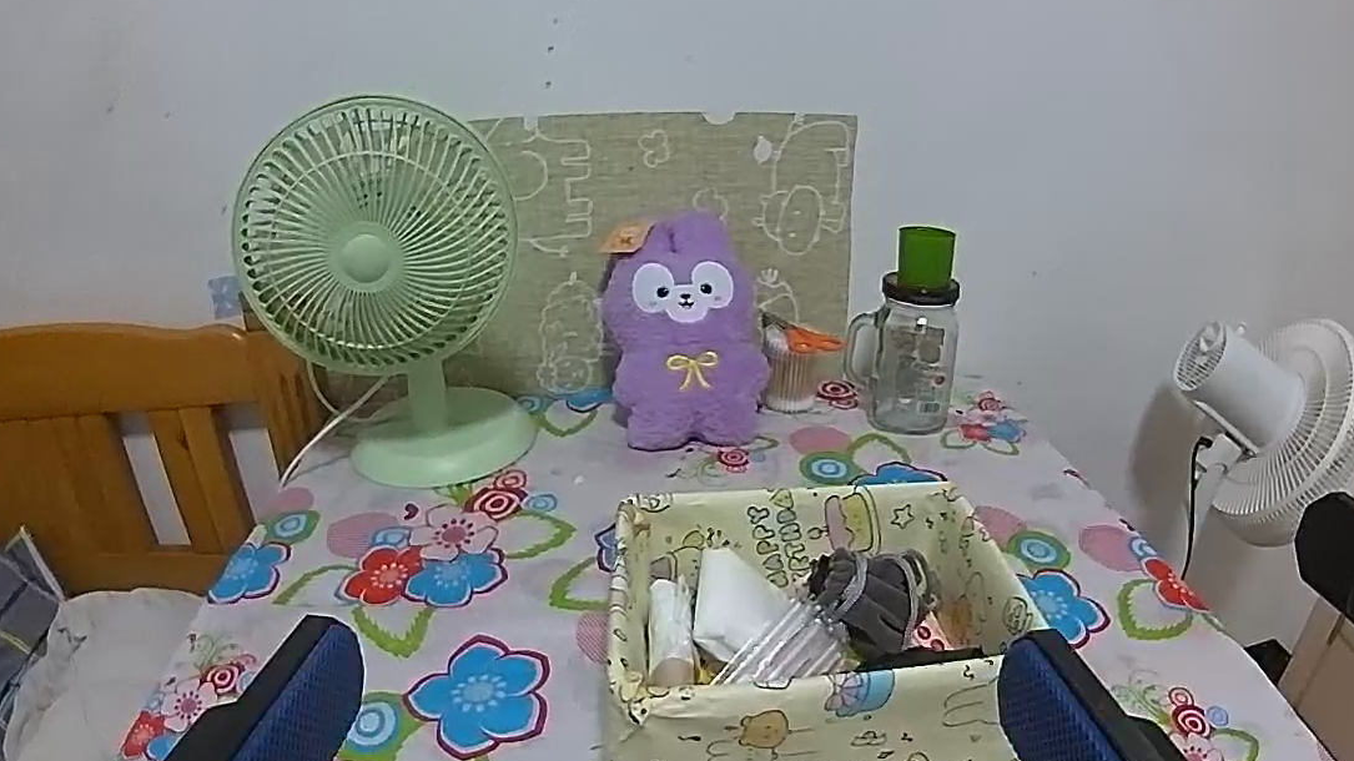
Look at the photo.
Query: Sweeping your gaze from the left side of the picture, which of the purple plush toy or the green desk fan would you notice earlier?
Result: The green desk fan.
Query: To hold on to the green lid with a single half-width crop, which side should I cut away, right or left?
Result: Left.
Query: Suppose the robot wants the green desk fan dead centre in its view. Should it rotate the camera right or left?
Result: Left.
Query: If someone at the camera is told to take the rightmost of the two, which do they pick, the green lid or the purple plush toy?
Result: The green lid.
